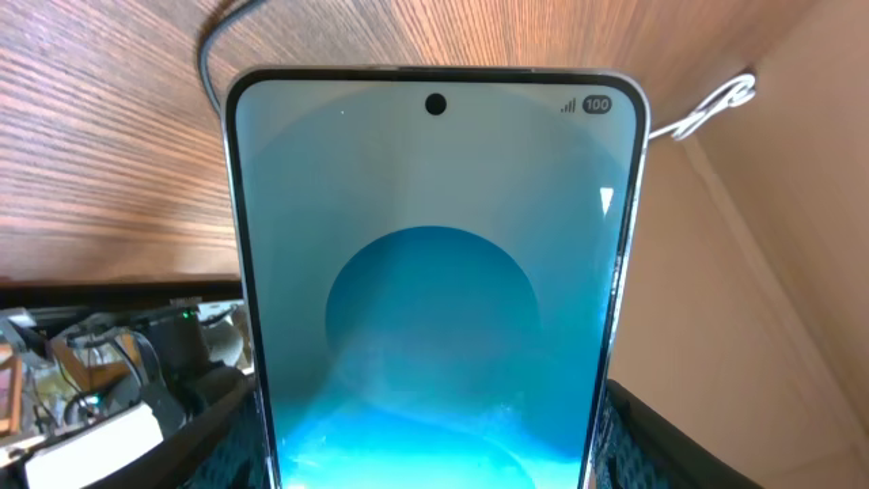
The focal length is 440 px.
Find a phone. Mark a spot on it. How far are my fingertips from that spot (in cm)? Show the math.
Where the fingertips would meet: pixel (431, 401), depth ≈ 9.5 cm
Phone: pixel (436, 182), depth ≈ 7.5 cm
Forward = object depth − fingertip depth = 7.5 − 9.5 = -2.0 cm
Right of the fingertips ≈ 0.1 cm
Down from the fingertips ≈ -4.4 cm
Distance = √(forward² + right² + down²) = √((-2.0)² + 0.1² + (-4.4)²) = 4.8 cm
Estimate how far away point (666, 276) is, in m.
0.824
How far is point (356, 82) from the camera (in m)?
0.070
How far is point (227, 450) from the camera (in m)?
0.071
